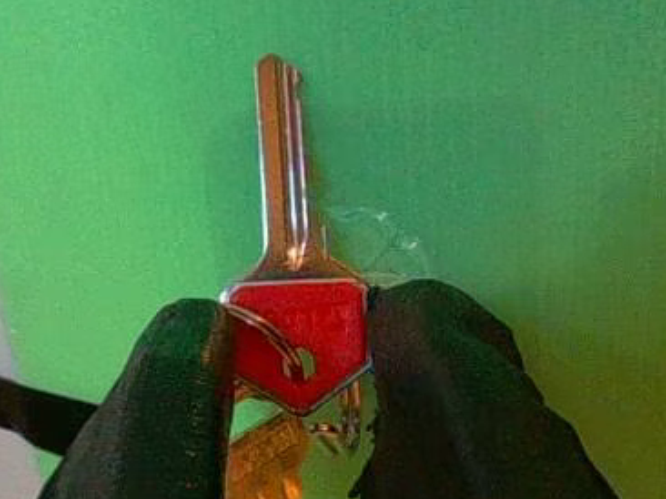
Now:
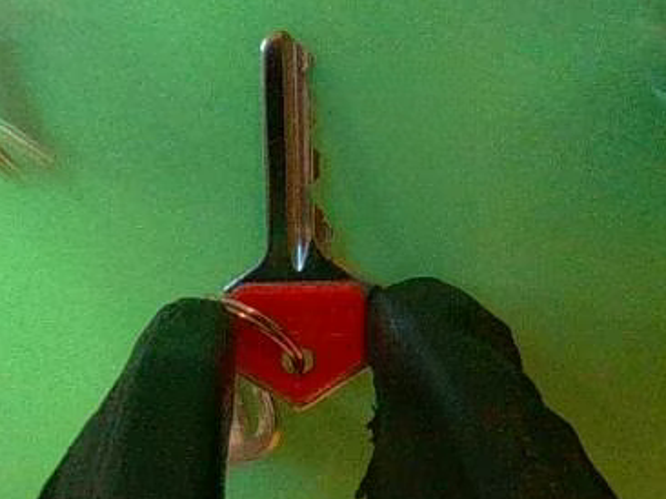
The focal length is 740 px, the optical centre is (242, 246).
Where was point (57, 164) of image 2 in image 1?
hidden
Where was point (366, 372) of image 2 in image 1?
on the gripper
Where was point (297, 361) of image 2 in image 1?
moved
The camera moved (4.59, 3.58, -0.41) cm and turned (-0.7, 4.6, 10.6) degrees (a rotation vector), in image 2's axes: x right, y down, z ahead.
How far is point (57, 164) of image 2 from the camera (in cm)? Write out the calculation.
Same point in image 1: hidden, so can't triangulate
Depth by eye ≈ 11.5 cm
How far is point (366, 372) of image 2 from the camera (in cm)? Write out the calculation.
Same point in image 1: it moves with the camera, so can't triangulate
Depth by eye ≈ 10.9 cm
